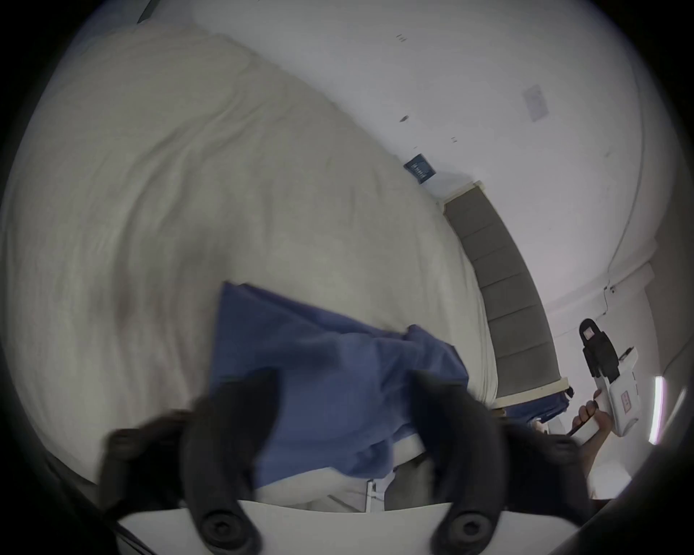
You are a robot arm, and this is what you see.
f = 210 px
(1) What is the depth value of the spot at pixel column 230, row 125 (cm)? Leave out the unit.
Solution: 20.8
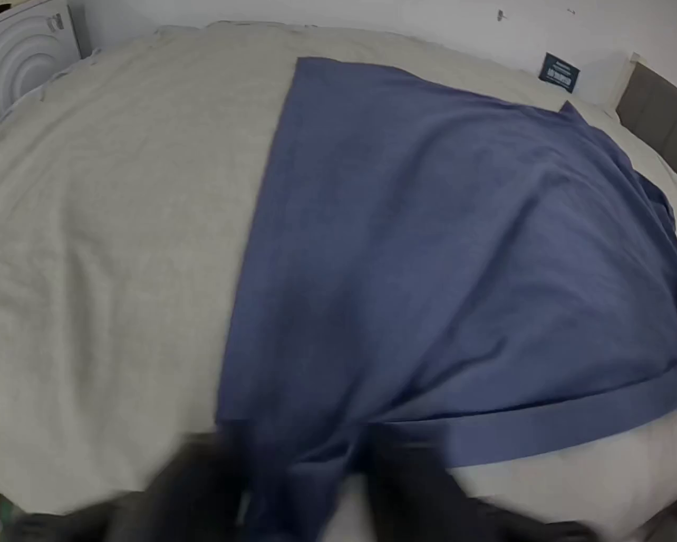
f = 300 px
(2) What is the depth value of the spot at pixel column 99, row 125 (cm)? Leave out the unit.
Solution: 25.6
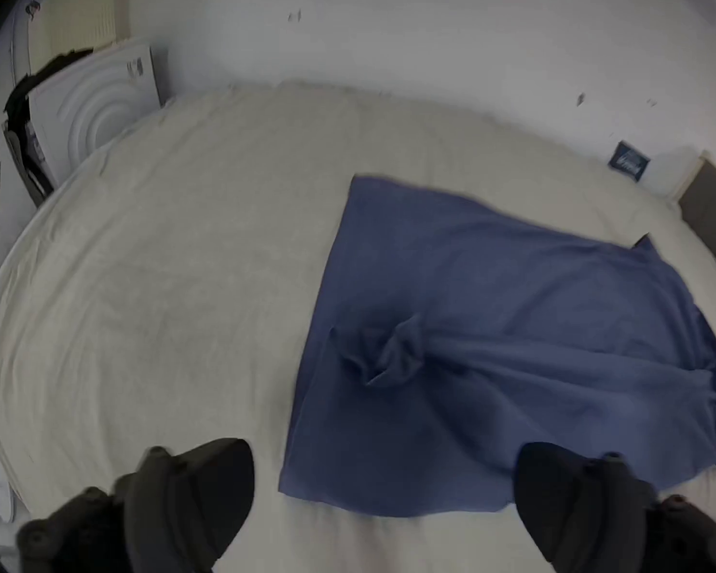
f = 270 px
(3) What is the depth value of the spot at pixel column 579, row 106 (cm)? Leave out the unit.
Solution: 59.3
